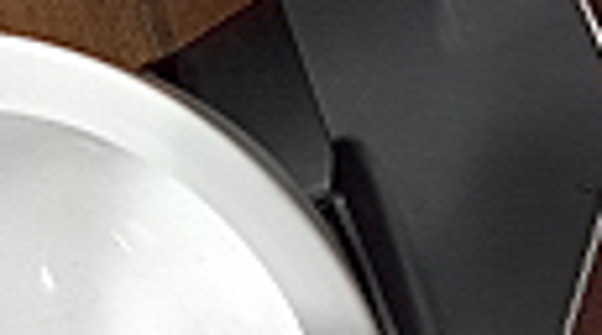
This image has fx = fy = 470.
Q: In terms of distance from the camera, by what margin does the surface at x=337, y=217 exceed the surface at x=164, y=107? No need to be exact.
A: 31 cm
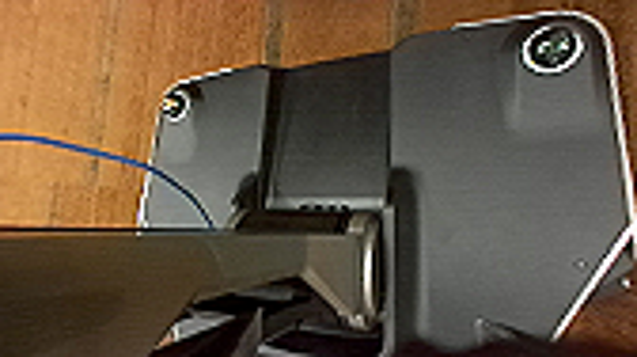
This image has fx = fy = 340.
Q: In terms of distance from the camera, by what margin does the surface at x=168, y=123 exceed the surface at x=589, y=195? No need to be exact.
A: 24 cm
